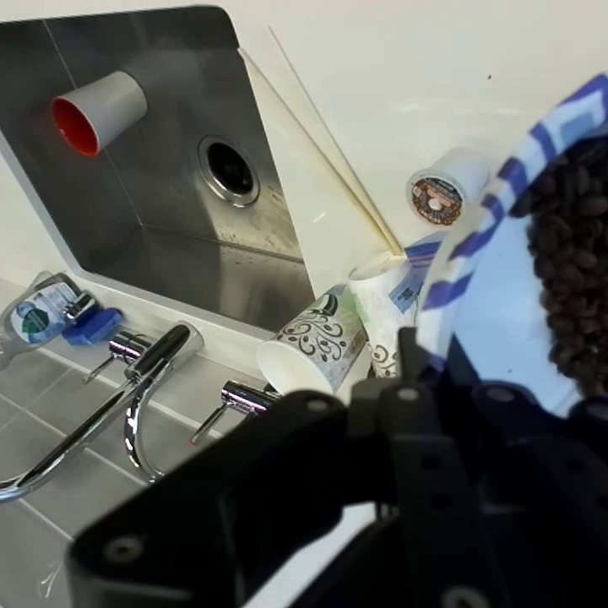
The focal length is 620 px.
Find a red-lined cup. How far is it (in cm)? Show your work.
Pixel: (98, 111)
Edges: (61, 133), (143, 92)
Apparent span = sqrt((143 - 61)^2 + (133 - 92)^2) = 92 px
Physical span ≈ 13.2 cm
Distance = focal length * physical span / apparent span = 620 * 13.2 / 92 = 89.0 cm
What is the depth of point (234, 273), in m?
0.995
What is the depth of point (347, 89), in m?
0.478
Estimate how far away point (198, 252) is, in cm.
106.0
